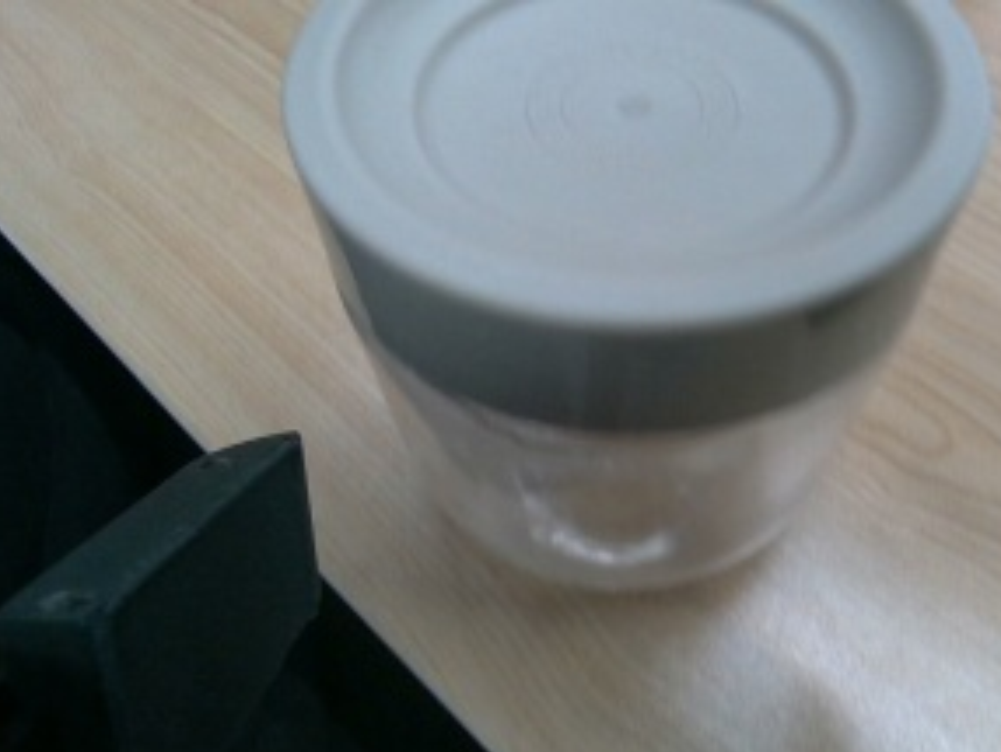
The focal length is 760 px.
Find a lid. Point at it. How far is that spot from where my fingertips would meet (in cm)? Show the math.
Where the fingertips would meet: at (657, 463), depth ≈ 11.2 cm
Lid: at (631, 183), depth ≈ 8.3 cm
Ahead = object depth - fingertip depth = 8.3 - 11.2 = -2.9 cm
Right of the fingertips ≈ -0.5 cm
Down from the fingertips ≈ -3.2 cm
Distance = √(ahead² + right² + down²) = √((-2.9)² + (-0.5)² + (-3.2)²) = 4.3 cm
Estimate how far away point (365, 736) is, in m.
0.141
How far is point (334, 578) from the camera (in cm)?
14.6
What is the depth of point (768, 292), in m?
0.068
